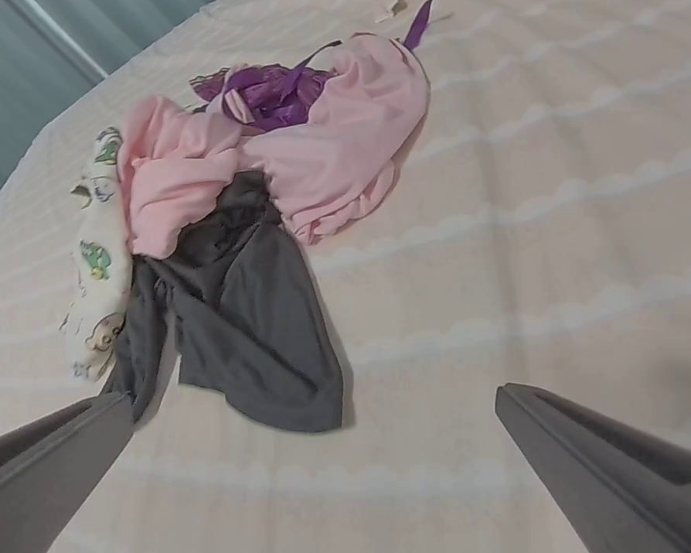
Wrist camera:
Along the camera's viewing axis, the point at <216, 460> is 27.5 centimeters out.
Along the camera's viewing axis, the point at <97, 49> is 139.4 centimeters out.
Along the camera's viewing axis, the point at <52, 8> is 118.4 centimeters out.
Along the camera's viewing axis, the point at <107, 65> is 147.5 centimeters out.
Along the camera's viewing axis, the point at <236, 389> is 27.6 centimeters out.
Along the camera's viewing axis, the point at <124, 76> is 104.0 centimeters out.
The range from the camera to the point at <300, 49> is 49.8 centimeters.
The point at <300, 49> and the point at <107, 65> sit about 156.0 centimeters from each other.
